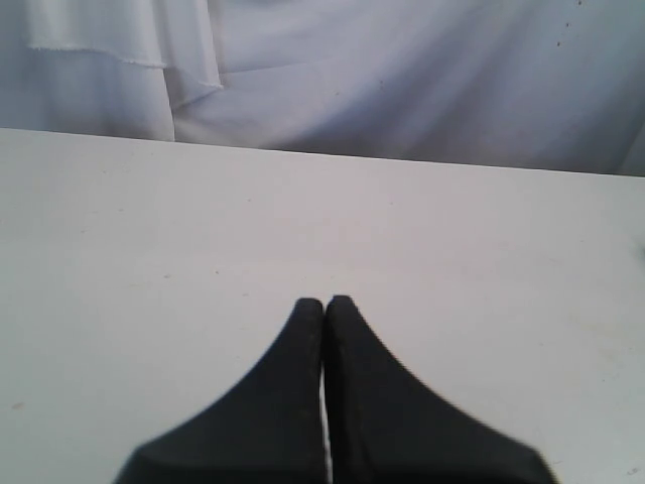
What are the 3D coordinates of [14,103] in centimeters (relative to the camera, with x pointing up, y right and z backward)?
(18.9, -49.9, -81.7)

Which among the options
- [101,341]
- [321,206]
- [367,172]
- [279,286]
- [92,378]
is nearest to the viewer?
[92,378]

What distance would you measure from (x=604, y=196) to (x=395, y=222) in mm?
276

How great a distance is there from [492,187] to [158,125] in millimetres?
535

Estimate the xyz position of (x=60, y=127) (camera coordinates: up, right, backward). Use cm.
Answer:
(15.4, -43.4, -83.7)

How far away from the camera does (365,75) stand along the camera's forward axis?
81.7cm

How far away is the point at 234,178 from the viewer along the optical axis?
0.593 m

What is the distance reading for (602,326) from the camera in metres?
0.409

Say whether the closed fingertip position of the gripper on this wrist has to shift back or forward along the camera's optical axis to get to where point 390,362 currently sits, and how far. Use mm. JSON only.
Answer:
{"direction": "back", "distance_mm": 33}

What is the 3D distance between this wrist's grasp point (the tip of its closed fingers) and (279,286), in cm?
31.1

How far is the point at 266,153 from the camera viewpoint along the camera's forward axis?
0.660 meters

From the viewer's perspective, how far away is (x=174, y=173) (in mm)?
595

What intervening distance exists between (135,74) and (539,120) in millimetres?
669

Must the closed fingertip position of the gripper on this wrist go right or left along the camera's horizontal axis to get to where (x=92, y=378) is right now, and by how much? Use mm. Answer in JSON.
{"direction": "left", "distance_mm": 155}

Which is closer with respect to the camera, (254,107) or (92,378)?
(92,378)

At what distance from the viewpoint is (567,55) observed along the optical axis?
799mm

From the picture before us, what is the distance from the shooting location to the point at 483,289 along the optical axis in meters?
0.438

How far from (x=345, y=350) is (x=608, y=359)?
367mm

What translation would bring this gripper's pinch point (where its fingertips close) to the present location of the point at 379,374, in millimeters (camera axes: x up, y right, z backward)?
(7, 8, 38)

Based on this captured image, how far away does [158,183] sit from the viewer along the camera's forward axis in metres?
0.573

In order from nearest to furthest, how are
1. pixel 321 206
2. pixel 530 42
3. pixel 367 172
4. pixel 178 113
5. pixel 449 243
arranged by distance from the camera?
pixel 449 243
pixel 321 206
pixel 367 172
pixel 530 42
pixel 178 113

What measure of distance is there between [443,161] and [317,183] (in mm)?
381

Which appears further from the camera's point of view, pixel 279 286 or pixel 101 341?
pixel 279 286

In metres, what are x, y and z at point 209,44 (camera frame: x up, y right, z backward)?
(0.279, -0.178, -0.797)

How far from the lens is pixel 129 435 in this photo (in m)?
0.302

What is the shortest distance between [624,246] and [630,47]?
0.444 m
